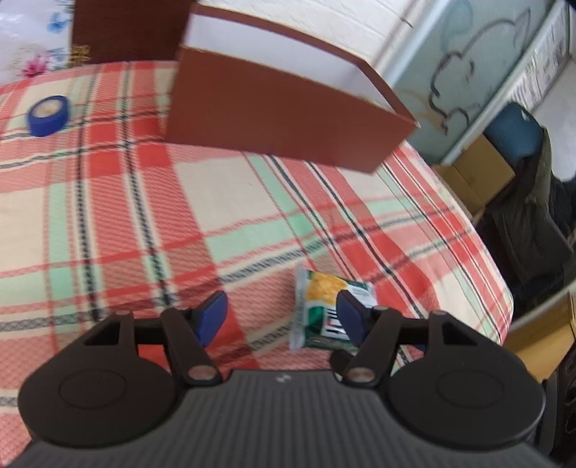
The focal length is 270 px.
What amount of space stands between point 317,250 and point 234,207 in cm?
8.1

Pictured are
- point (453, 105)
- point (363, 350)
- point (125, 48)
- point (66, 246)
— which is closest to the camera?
point (363, 350)

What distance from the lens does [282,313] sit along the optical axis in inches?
7.28

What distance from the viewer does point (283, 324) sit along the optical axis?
0.179 m

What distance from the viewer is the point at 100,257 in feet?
0.517

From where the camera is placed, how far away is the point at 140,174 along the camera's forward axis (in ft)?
0.696

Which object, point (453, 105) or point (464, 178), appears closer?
point (453, 105)

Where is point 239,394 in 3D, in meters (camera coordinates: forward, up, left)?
(0.054, -0.037, 0.009)

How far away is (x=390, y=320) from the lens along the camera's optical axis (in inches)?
3.42

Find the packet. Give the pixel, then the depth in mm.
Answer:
(320, 306), 164 mm

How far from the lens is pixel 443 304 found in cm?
24.9

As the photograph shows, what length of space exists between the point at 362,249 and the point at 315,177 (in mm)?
101

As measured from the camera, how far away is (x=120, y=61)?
1.031ft

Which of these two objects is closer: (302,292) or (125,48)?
(302,292)

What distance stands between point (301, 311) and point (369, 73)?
15.09 inches

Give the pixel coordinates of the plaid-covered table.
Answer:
(468, 252)

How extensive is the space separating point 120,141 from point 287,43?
27.7 cm

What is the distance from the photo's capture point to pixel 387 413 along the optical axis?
1.80 inches

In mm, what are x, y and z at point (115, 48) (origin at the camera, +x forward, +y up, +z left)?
(291, 295, 264)

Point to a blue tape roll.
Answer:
(49, 115)
